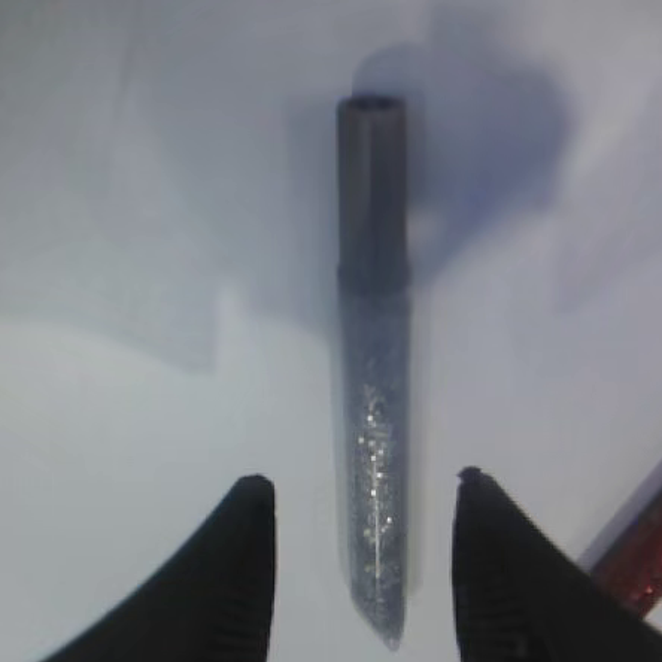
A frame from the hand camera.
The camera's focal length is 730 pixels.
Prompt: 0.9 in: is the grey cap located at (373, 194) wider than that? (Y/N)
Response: N

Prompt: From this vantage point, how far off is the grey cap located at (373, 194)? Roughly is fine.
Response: 13 cm

